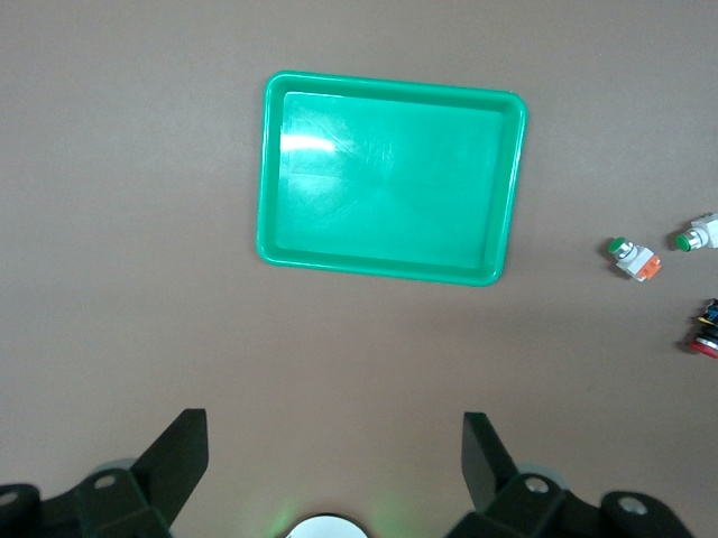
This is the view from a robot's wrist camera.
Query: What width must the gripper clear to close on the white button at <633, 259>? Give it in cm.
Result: approximately 3.9cm
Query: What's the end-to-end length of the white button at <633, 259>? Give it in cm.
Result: approximately 7.1cm
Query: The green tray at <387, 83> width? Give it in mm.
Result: approximately 337mm
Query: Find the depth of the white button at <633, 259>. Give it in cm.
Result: approximately 57.6cm
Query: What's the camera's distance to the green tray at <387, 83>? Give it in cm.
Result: approximately 55.0cm
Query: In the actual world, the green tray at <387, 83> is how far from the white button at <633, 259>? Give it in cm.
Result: approximately 39.9cm
